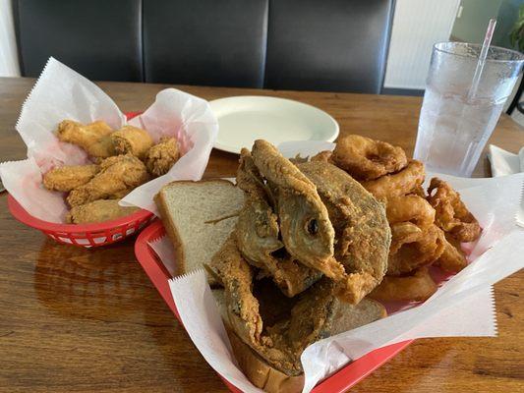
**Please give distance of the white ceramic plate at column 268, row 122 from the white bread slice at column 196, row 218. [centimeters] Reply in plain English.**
Straight-line distance, the white ceramic plate at column 268, row 122 to the white bread slice at column 196, row 218: 30.5 cm.

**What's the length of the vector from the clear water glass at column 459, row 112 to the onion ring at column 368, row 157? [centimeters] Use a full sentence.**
The distance from the clear water glass at column 459, row 112 to the onion ring at column 368, row 157 is 16.9 cm.

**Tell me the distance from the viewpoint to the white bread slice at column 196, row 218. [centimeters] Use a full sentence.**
The white bread slice at column 196, row 218 is at a depth of 56.2 cm.

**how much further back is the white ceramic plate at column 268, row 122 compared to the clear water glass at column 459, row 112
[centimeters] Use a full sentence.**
The offset in depth of the white ceramic plate at column 268, row 122 relative to the clear water glass at column 459, row 112 is 16.1 cm.

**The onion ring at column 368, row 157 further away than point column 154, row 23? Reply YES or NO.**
NO.

